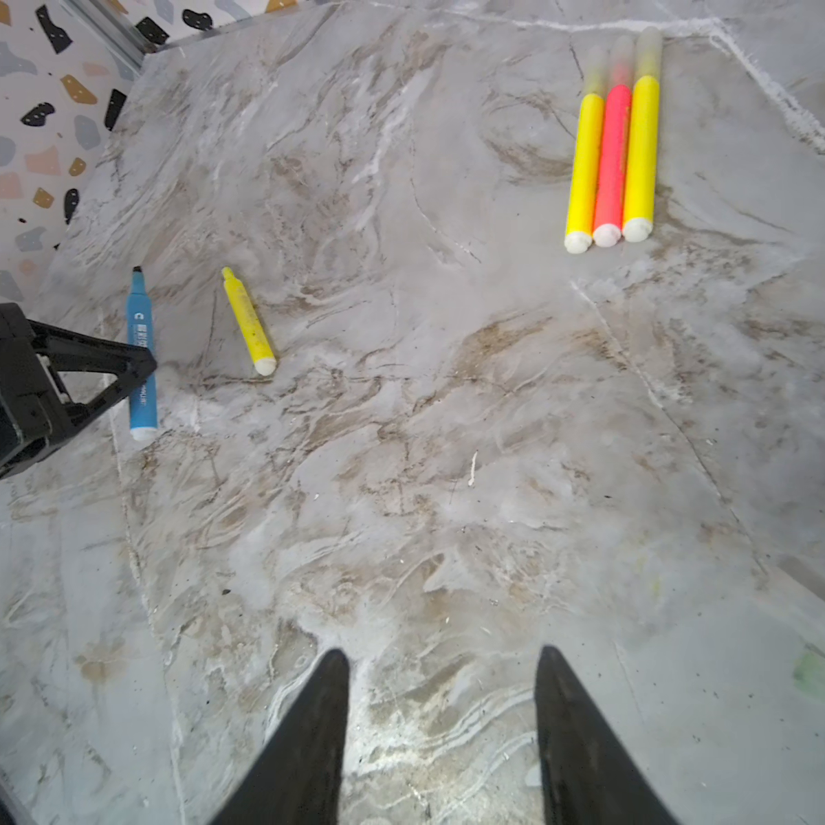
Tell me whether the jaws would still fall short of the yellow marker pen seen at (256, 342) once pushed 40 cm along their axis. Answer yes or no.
No
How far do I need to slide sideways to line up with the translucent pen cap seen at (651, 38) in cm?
13.7 cm right
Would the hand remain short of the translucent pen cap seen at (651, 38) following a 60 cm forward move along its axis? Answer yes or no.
No
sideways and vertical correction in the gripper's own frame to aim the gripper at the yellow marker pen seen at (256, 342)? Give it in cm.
13.8 cm left, then 3.0 cm down
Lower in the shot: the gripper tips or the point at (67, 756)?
The point at (67, 756)
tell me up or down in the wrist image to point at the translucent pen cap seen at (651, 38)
Up
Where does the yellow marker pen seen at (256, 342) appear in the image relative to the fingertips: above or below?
Above
